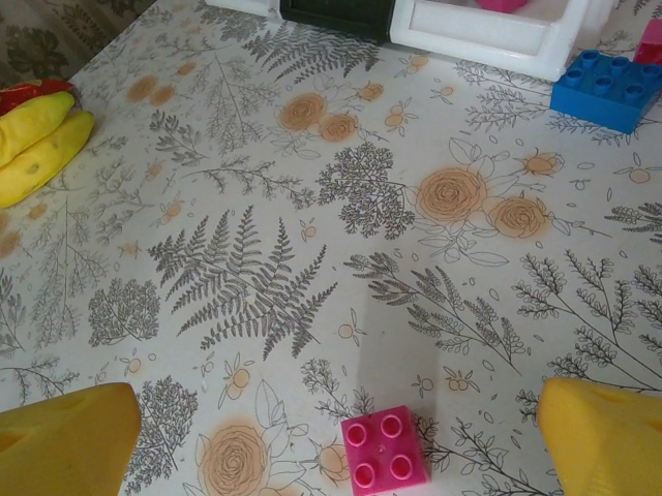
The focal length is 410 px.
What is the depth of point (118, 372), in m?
0.263
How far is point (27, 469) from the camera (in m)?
0.062
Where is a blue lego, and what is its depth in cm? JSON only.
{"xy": [609, 87], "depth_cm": 21.8}
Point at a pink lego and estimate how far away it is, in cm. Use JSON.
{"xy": [383, 451], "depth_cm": 17.3}
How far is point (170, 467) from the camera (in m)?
0.221
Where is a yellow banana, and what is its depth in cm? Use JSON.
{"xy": [34, 136], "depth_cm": 37.1}
